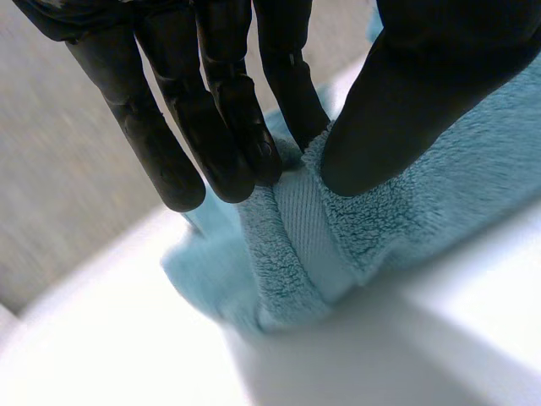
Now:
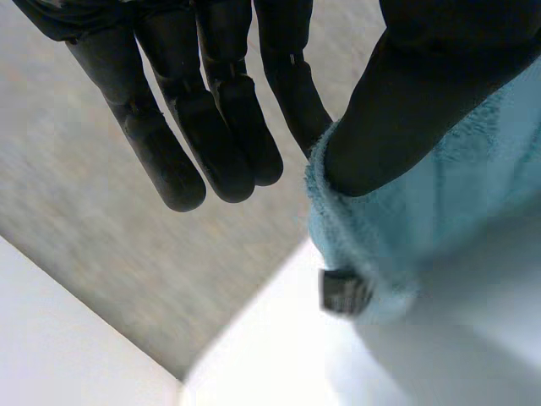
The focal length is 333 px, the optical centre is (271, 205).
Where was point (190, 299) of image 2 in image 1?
[39, 234]
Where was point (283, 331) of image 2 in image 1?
[120, 273]
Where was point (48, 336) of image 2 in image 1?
out of view
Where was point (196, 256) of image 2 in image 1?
[53, 192]
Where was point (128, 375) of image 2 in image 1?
out of view
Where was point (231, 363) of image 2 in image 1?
[67, 299]
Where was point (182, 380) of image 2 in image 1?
[17, 315]
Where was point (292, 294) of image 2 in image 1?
[141, 243]
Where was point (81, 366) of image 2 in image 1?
out of view
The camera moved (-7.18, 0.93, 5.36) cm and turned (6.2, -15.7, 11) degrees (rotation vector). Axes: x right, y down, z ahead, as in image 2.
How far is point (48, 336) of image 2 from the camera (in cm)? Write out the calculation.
In image 1: out of view, so can't triangulate
Depth by eye ≈ 47.3 cm
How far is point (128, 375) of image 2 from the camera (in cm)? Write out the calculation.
In image 1: out of view, so can't triangulate
Depth by eye ≈ 52.7 cm
